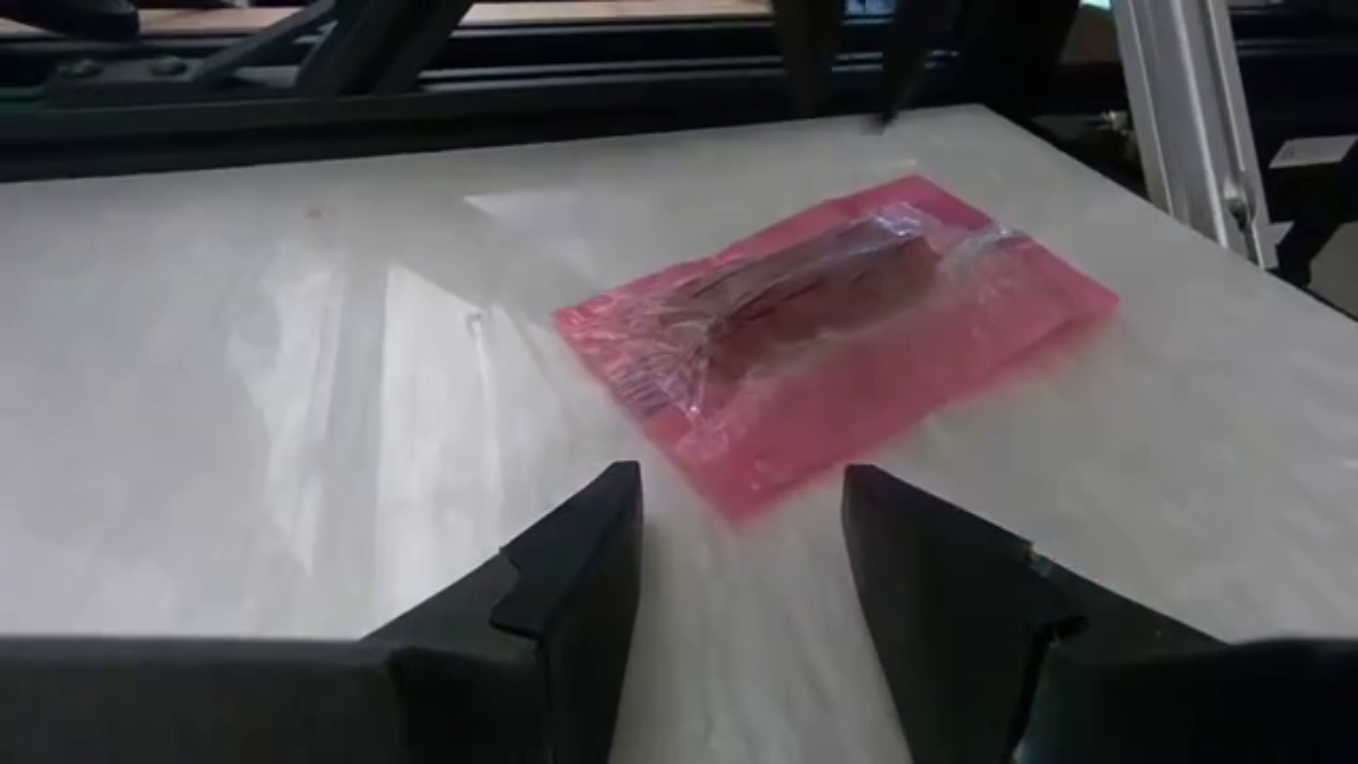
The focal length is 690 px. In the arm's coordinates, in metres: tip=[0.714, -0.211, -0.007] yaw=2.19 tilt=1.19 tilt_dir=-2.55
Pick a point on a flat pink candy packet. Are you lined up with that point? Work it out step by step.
Flat pink candy packet: pixel (837, 319)
Going straight down, the gripper lands at: (741, 546)
Offset right in the image ≈ 0.025 m
Offset up in the image ≈ 0.057 m
Image right, in the arm's axes = (cos(yaw), sin(yaw)) = (cos(2.19), sin(2.19)) = (-0.580, 0.814)
Image up, in the arm's axes = (-sin(yaw), cos(yaw)) = (-0.814, -0.580)
Move = offset right * image right + offset up * image up = 0.025 * (-0.580, 0.814) + 0.057 * (-0.814, -0.580) = (-0.061, -0.013) m
New position = tip + move = (0.714, -0.211) + (-0.061, -0.013) = (0.653, -0.224) m
Distance to move = sqrt((-0.061)^2 + (-0.013)^2) = 0.062 m
Lined up (within 0.02 m)? 0.062 >= 0.02, so no
